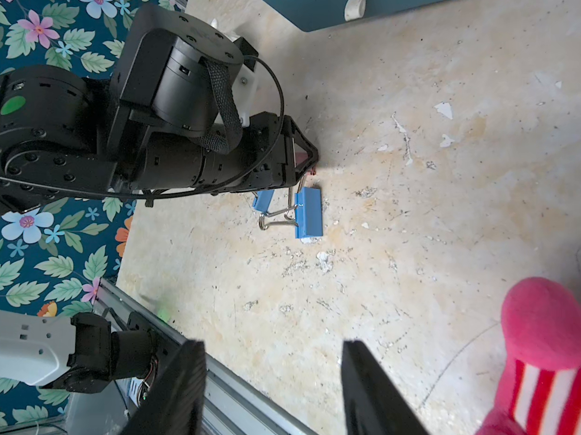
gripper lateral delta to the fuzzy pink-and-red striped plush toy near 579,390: right: 0.14 metres
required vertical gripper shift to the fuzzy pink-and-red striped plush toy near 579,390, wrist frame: down: 0.06 metres
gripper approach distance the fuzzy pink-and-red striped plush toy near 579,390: 0.03 metres
